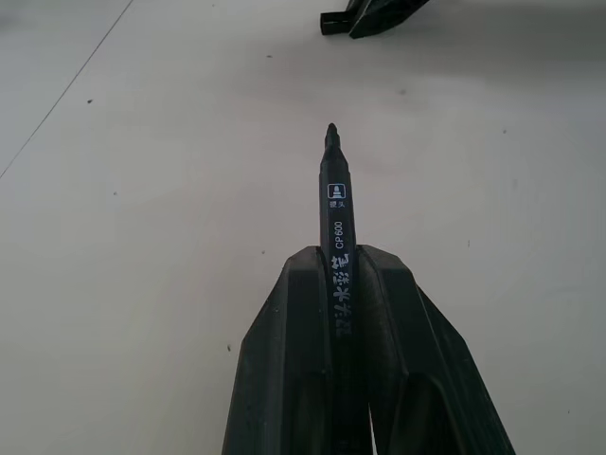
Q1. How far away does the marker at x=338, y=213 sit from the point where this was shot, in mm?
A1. 94 mm

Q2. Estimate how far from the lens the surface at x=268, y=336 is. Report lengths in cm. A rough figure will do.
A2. 7 cm

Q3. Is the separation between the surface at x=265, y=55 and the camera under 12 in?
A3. yes

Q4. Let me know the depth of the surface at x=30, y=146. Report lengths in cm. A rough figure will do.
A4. 21 cm

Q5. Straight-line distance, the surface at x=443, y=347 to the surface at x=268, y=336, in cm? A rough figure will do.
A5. 3 cm

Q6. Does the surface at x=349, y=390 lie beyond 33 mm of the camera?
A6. yes

